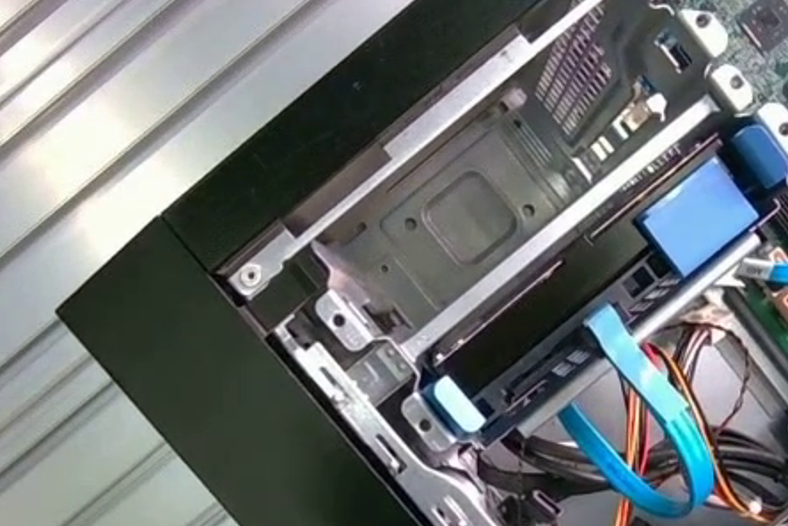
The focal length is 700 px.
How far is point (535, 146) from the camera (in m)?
0.344
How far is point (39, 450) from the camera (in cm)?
35.2
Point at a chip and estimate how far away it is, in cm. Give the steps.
Pixel: (767, 22)
Opposite edges: (749, 37), (786, 7)
Apparent size = sqrt((786 - 749)^2 + (37 - 7)^2) = 48 px
True size: about 2.3 cm
Depth = focal length * true size / apparent size = 700 * 2.3 / 48 = 33.5 cm
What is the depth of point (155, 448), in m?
0.354
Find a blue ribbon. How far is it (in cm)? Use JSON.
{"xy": [620, 349], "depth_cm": 18.4}
